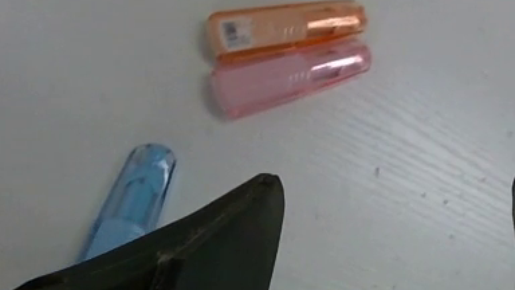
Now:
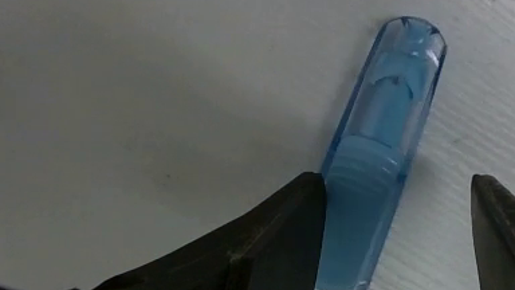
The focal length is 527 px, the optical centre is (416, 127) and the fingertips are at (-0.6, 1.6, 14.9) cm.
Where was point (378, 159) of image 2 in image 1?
[125, 229]
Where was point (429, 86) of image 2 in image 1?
[166, 184]
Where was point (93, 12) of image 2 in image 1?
out of view
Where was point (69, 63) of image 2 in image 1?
out of view
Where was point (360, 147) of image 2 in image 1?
[111, 223]
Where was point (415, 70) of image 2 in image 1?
[154, 173]
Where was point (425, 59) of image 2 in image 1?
[161, 166]
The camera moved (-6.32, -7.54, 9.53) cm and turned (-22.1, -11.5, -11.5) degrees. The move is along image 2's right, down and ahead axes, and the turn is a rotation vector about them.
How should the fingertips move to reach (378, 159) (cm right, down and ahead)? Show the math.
Same point in image 1: (125, 229)
Lens distortion: small
Corrected for the turn = (125, 229) rotated by (22.1, 11.5, 11.5) degrees = (254, -23)
Disparity in y = -23 - 159 = -182 px
Pixels from centre = -23 - 127 = -150 px
Depth = (focal length * move down - pixels from centre * move ahead) / disparity = (527 * (-7.54) - (-150) * 9.53) / (-182) = (-3973.58 - (-1429.5)) / (-182) = -2544.08 / (-182) = 14.0 cm
Right of the camera = (x - centre x) * depth / focal length = (378 - 416) * 14.0 / 527 = -1.0 cm
Down from the camera = (y - centre y) * depth / focal length = (159 - 127) * 14.0 / 527 = 0.9 cm
Offset = (right, down, depth) - fingertips = (-1.0, 0.9, 14.0) - (-0.6, 1.6, 14.9) = (-0.4, -0.7, -0.9) cm
Between the fingers? maybe
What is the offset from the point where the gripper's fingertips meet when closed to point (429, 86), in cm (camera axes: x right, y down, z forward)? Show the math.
Same point in image 1: (166, 184)
Lens distortion: small
Corrected for the turn = (166, 184) rotated by (22.1, 11.5, 11.5) degrees = (292, -60)
Disparity in y = -60 - 86 = -146 px
Pixels from centre = -60 - 127 = -187 px
Depth = (focal length * move down - pixels from centre * move ahead) / disparity = (527 * (-7.54) - (-187) * 9.53) / (-146) = (-3973.58 - (-1782.11)) / (-146) = -2191.47 / (-146) = 15.0 cm
Right of the camera = (x - centre x) * depth / focal length = (429 - 416) * 15.0 / 527 = 0.4 cm
Down from the camera = (y - centre y) * depth / focal length = (86 - 127) * 15.0 / 527 = -1.2 cm
Offset = (right, down, depth) - fingertips = (0.4, -1.2, 15.0) - (-0.6, 1.6, 14.9) = (1.0, -2.8, 0.1) cm
Between the fingers? no
